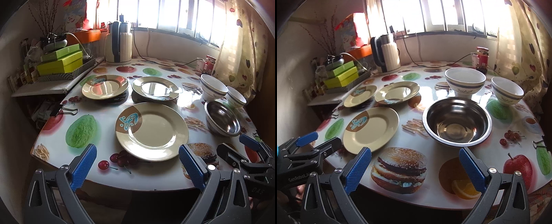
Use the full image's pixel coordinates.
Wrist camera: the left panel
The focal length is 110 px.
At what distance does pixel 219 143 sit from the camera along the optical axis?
0.621ft

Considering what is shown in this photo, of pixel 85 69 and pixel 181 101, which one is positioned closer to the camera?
pixel 181 101

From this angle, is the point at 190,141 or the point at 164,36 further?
the point at 164,36

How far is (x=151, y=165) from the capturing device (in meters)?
0.162

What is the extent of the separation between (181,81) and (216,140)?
11.27 inches

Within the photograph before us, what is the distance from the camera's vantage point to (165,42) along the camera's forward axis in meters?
0.588

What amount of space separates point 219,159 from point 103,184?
0.762ft

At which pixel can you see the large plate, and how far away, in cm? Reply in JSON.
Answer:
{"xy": [152, 130], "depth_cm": 21.1}

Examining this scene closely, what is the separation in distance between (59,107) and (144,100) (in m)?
0.255

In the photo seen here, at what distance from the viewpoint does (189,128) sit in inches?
8.69

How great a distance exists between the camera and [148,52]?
0.651m

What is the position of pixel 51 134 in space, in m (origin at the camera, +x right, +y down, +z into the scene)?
(-0.202, 0.044, 0.186)

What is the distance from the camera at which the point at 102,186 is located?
0.134 metres

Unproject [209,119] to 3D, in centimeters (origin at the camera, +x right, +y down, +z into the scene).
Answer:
(16.5, 1.0, 19.9)

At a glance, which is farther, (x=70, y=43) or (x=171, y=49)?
(x=171, y=49)

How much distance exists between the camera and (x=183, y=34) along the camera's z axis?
0.541m

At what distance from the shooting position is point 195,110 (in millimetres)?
270

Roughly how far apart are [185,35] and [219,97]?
578 millimetres
